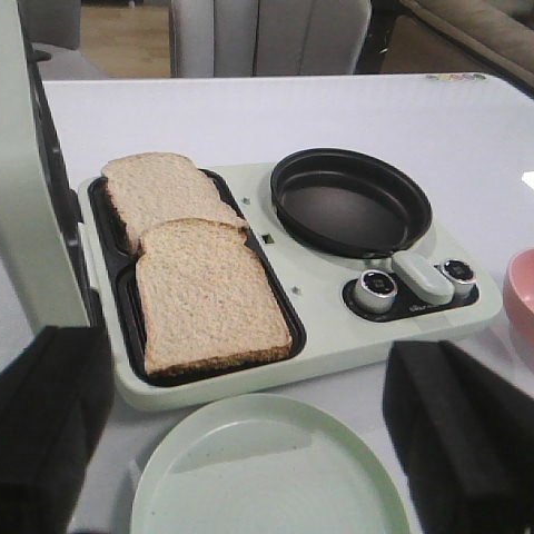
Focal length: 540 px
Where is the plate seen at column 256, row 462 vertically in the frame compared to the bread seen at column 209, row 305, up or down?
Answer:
down
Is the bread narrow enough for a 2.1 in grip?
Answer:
No
